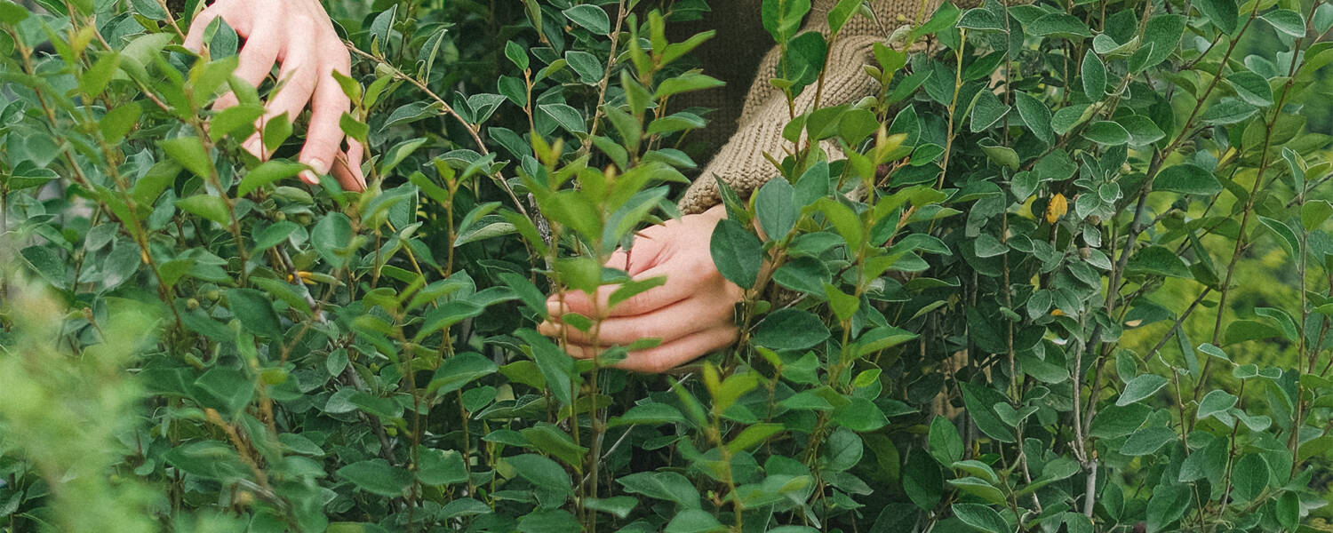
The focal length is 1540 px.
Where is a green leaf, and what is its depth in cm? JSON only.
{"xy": [663, 487], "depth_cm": 101.3}
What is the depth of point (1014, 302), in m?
1.334
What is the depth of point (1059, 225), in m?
1.344
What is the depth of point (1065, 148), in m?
1.292
